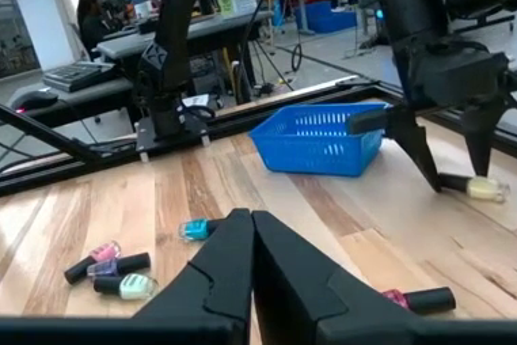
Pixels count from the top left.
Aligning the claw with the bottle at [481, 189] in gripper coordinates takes 0.246 m to the right and 0.124 m down.
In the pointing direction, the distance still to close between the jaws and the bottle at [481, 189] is 0.282 m.
